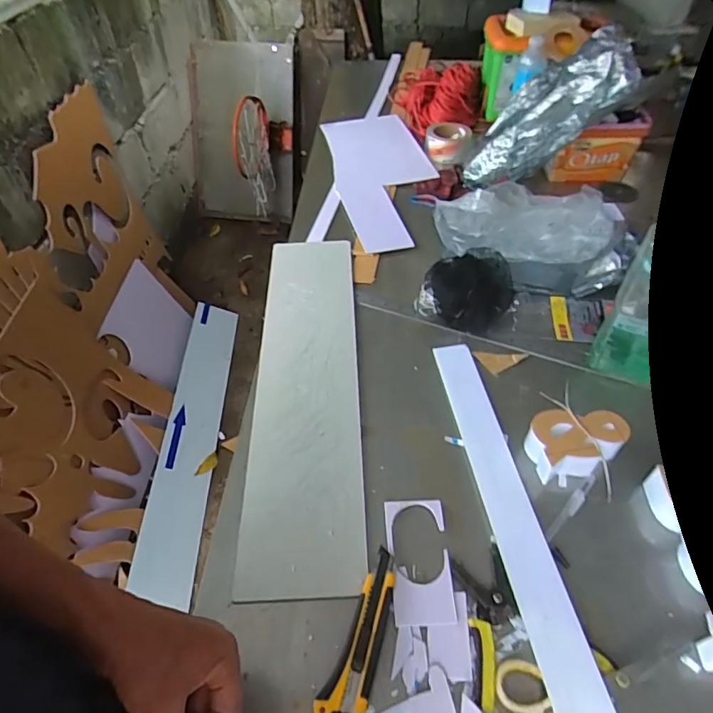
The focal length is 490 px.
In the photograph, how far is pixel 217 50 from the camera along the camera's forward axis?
208.5 centimetres

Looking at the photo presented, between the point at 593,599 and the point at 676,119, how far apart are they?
1.267 metres

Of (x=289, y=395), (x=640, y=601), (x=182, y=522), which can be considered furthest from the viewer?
(x=182, y=522)

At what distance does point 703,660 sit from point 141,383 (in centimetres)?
141.7

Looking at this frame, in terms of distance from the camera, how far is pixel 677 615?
0.482 metres

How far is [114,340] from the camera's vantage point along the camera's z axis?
56.50 inches

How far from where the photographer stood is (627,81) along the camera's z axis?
0.829 meters

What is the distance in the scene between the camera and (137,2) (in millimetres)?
1598

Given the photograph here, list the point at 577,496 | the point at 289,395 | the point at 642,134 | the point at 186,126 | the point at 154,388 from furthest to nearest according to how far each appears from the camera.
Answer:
the point at 186,126 > the point at 154,388 > the point at 642,134 > the point at 289,395 > the point at 577,496

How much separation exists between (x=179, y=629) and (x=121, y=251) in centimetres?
145.5

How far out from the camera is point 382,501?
1.843ft

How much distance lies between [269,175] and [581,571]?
80.26 inches

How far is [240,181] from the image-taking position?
2.060 meters

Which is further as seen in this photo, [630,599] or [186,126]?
[186,126]

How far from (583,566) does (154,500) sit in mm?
1153

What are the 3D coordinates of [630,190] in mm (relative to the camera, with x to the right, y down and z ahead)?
(598, -362, 1073)

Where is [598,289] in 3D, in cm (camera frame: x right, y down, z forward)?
(38.9, -10.7, 79.0)

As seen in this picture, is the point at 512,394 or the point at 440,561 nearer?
the point at 440,561

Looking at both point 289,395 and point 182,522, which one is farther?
point 182,522

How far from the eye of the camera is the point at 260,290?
6.600ft

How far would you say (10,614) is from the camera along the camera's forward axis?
0.297m

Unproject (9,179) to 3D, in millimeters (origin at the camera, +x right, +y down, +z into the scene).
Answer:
(-789, -402, 1120)

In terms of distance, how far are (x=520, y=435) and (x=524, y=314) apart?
22.0cm
